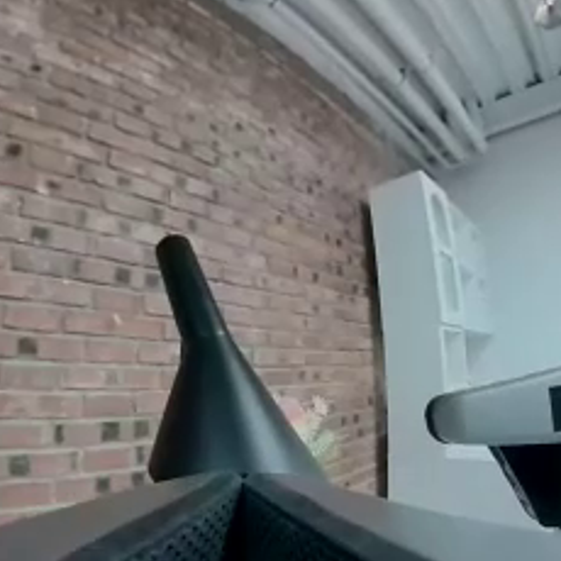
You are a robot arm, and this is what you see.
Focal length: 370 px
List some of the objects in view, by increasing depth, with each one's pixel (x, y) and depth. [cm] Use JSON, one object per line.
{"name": "white cabinet", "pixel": [435, 279], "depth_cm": 135.0}
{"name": "white shelf", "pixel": [454, 352], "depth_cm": 139.5}
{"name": "white shelf", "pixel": [450, 291], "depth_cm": 144.0}
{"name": "white shelf", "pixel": [440, 210], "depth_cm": 154.2}
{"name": "white shelf", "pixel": [474, 284], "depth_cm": 180.0}
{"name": "white shelf", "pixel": [479, 345], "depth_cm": 206.2}

